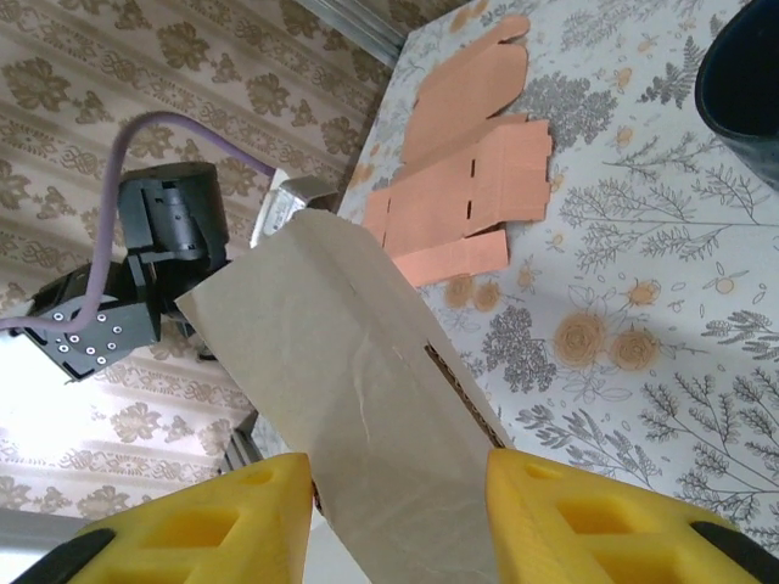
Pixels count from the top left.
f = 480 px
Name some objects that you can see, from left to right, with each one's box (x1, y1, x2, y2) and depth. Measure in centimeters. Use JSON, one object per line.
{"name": "flattened orange cardboard box", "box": [363, 16, 553, 286], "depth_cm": 48.0}
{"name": "black cup", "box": [695, 0, 779, 192], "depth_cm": 24.1}

